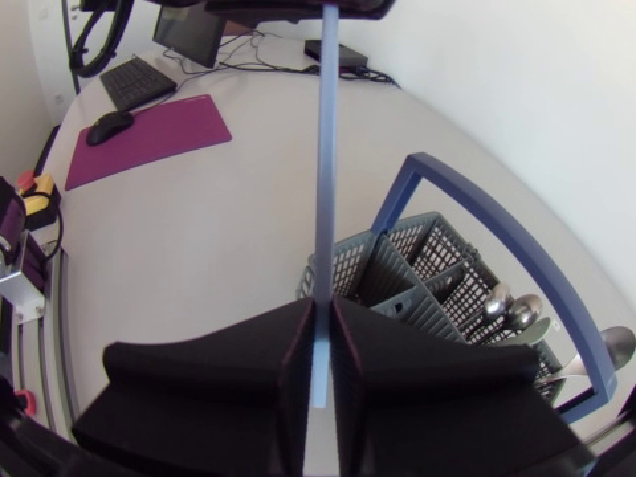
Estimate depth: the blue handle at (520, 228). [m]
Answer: 0.142 m.
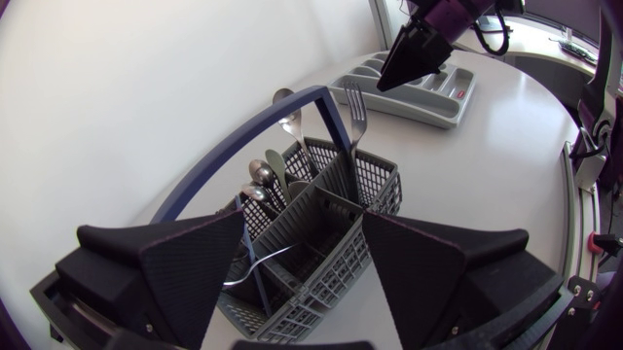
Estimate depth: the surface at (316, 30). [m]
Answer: 0.850 m.
